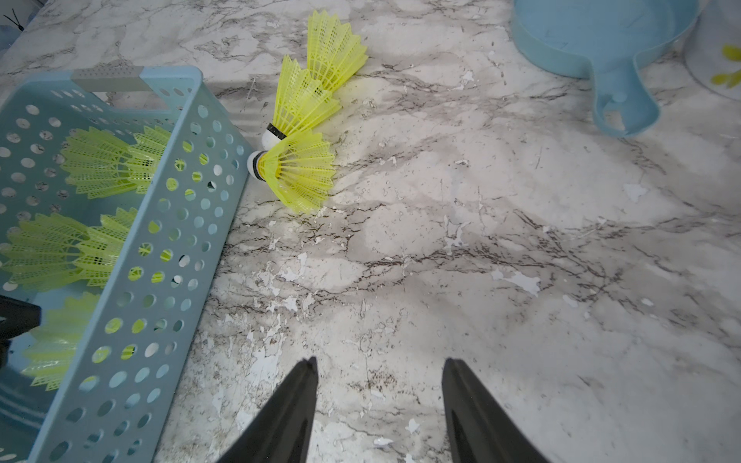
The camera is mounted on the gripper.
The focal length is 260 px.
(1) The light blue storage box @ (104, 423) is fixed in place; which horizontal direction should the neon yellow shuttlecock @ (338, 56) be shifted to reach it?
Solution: Left
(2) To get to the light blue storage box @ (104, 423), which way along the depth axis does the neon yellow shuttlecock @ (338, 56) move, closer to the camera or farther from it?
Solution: Closer
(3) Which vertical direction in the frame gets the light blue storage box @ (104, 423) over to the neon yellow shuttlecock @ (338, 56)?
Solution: Up
